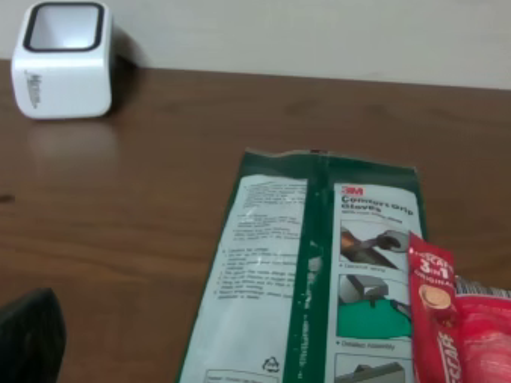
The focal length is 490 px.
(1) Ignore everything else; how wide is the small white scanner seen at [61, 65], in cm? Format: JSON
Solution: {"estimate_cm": 9.0}
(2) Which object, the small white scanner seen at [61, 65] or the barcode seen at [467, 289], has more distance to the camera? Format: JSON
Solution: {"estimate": "small white scanner"}
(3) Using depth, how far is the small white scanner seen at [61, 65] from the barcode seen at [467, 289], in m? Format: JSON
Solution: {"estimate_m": 0.397}
